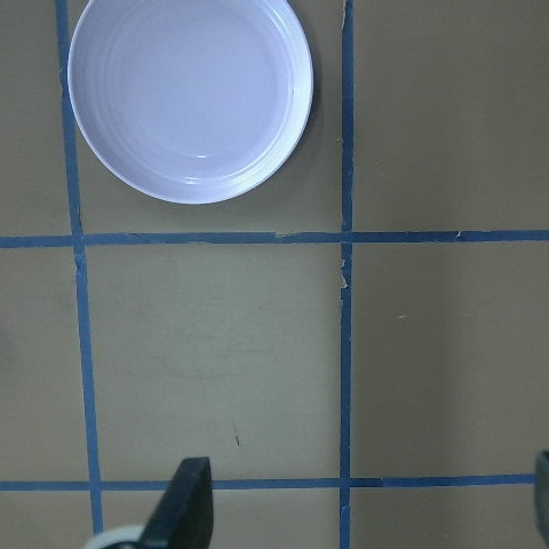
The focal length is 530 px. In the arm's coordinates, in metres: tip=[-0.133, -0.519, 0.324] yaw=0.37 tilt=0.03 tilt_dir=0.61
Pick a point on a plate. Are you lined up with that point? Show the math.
Plate: pixel (192, 90)
Going straight down, the gripper lands at: (333, 301)
Error right in the picture ~ -0.118 m
Error up in the picture ~ 0.188 m
Picture right, in the arm's axes = (cos(yaw), sin(yaw)) = (cos(0.37), sin(0.37)) = (0.932, 0.362)
Picture up, in the arm's axes = (-sin(yaw), cos(yaw)) = (-0.362, 0.932)
Move = error right * picture right + error up * picture up = -0.118 * (0.932, 0.362) + 0.188 * (-0.362, 0.932) = (-0.178, 0.133) m
Target = tip + move = (-0.133, -0.519) + (-0.178, 0.133) = (-0.311, -0.386) m
Distance to move = sqrt((-0.178)**2 + 0.133**2) = 0.222 m
Lined up (within 0.02 m)? 0.222 >= 0.02, so no
